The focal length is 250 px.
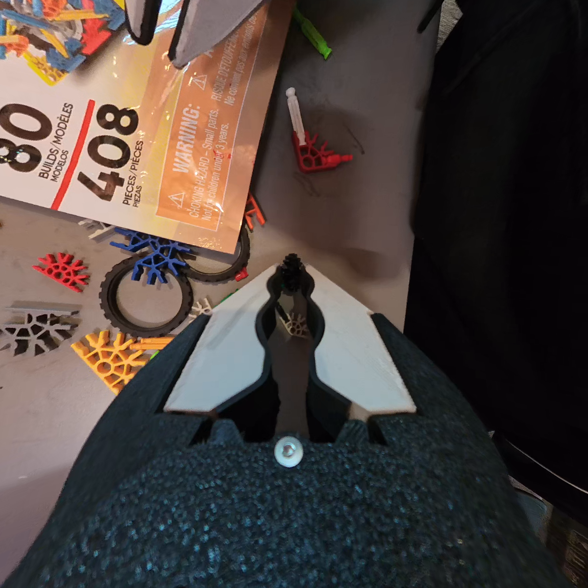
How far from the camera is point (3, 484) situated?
4.94 inches

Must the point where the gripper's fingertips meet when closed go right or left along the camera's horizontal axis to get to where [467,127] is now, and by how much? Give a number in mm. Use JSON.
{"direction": "right", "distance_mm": 104}

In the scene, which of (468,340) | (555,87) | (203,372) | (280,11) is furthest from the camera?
(468,340)

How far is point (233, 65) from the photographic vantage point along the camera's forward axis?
128 millimetres

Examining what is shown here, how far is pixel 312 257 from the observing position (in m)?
0.163

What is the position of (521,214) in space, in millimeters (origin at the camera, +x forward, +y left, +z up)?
(127, -118, 41)

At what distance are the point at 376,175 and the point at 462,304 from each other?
10.5 centimetres

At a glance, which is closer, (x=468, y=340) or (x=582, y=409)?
(x=582, y=409)

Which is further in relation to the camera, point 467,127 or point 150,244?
point 467,127

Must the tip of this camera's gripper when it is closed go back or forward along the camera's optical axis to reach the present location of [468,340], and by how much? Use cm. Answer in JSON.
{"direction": "forward", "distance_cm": 1.9}

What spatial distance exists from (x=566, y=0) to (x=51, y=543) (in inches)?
9.83

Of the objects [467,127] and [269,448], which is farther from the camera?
[467,127]

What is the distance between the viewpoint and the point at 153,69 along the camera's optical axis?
12.5 cm

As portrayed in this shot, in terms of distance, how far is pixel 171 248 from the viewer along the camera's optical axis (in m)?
0.128

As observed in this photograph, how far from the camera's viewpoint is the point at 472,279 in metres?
0.151

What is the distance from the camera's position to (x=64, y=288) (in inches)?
5.07

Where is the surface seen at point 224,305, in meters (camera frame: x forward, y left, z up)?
(0.101, 0.028, -0.005)

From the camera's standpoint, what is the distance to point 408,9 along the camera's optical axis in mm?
171

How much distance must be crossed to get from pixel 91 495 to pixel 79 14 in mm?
202

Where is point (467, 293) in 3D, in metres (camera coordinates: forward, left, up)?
(0.156, -0.110, 0.000)

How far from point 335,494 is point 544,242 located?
15.1cm

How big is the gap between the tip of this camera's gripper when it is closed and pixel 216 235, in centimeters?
4.8

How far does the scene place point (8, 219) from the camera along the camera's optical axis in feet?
0.399

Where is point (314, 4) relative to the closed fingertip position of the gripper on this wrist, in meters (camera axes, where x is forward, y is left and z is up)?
(0.003, -0.013, 0.166)

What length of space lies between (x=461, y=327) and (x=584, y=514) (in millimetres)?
398

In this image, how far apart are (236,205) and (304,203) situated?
4.7cm

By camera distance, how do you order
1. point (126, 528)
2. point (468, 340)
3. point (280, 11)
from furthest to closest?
point (468, 340) > point (280, 11) > point (126, 528)
